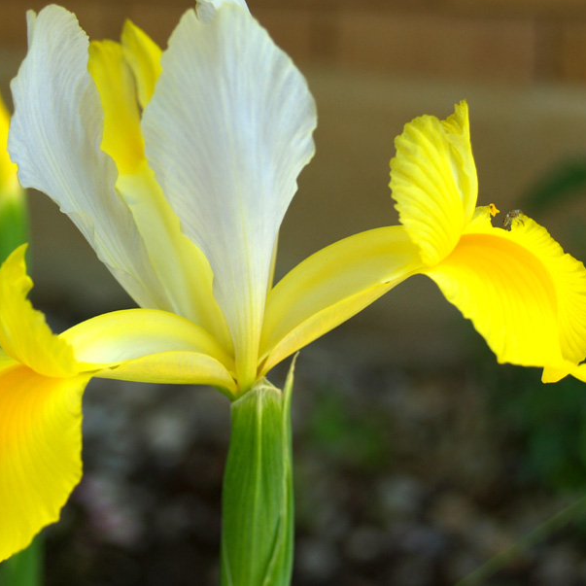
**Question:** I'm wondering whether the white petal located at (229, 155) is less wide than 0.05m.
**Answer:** yes

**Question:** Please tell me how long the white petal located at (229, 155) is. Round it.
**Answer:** around 0.06m

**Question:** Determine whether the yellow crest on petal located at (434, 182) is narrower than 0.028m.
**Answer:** yes

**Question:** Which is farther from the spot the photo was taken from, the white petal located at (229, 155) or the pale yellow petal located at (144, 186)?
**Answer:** the pale yellow petal

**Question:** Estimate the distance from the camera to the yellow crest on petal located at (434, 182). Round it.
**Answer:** around 0.19m

